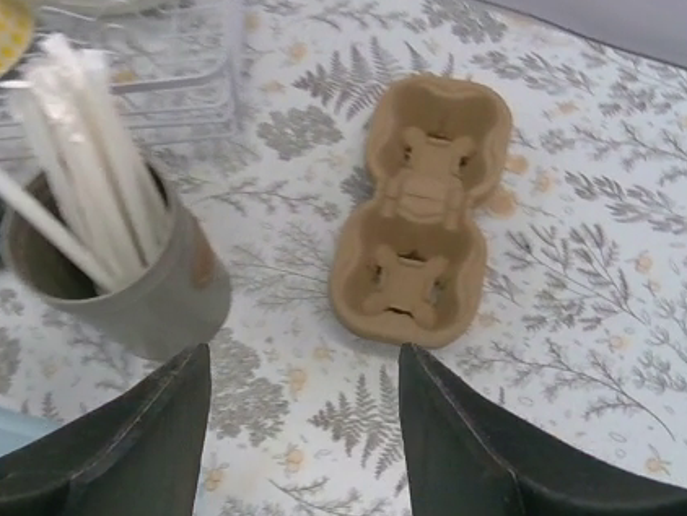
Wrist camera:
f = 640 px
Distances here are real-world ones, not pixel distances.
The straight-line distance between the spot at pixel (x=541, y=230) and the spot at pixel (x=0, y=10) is 515 millimeters.
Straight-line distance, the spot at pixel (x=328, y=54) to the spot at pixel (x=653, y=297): 346 millimeters.
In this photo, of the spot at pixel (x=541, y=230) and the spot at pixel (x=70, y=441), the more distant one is the spot at pixel (x=541, y=230).
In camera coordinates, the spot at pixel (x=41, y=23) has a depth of 612 millimeters.
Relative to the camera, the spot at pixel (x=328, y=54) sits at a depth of 596 millimeters.
